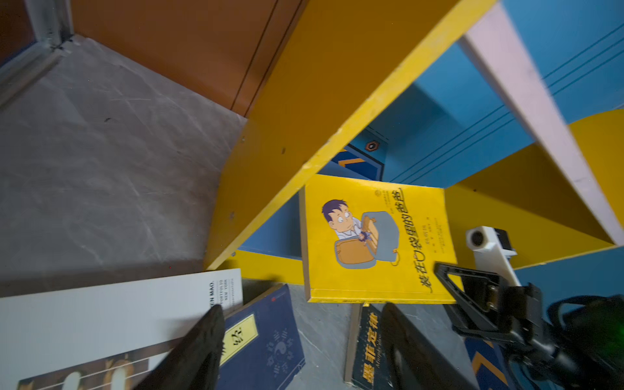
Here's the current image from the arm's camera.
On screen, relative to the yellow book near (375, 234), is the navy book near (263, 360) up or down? down
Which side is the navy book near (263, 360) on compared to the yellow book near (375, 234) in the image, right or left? left
